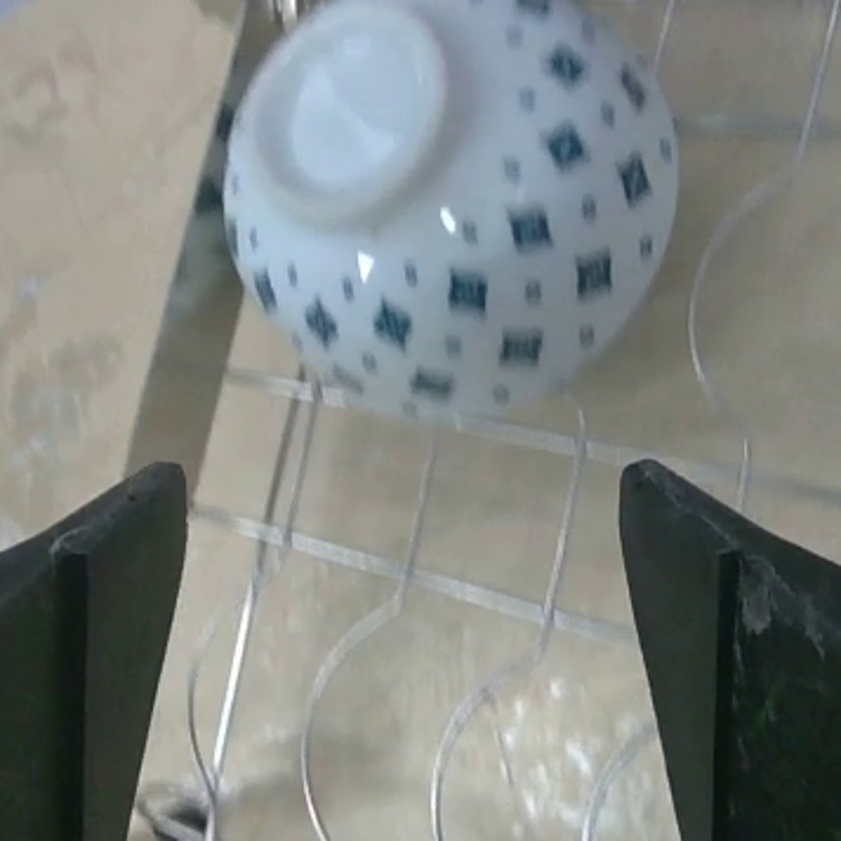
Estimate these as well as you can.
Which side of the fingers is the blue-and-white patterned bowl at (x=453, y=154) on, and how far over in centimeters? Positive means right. 1.0
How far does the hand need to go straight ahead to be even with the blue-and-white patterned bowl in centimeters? 7.3
